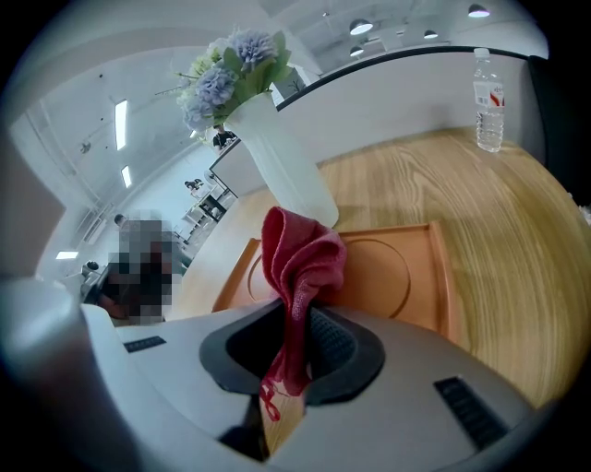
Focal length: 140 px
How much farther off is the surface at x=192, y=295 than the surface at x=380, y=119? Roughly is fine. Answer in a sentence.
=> From the camera, the surface at x=192, y=295 is more distant than the surface at x=380, y=119 by 67 mm.
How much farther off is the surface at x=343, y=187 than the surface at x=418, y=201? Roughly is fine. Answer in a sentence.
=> From the camera, the surface at x=343, y=187 is more distant than the surface at x=418, y=201 by 136 mm.
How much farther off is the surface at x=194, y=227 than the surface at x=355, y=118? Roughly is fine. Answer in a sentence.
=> From the camera, the surface at x=194, y=227 is more distant than the surface at x=355, y=118 by 4344 mm.
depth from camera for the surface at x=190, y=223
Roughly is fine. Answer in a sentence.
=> The surface at x=190, y=223 appears at a camera distance of 4577 mm.
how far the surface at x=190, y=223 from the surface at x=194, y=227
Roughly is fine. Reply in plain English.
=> Straight-line distance, the surface at x=190, y=223 to the surface at x=194, y=227: 200 mm.
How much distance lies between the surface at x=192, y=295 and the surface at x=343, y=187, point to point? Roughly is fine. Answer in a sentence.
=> The direct distance between the surface at x=192, y=295 and the surface at x=343, y=187 works out to 572 mm.
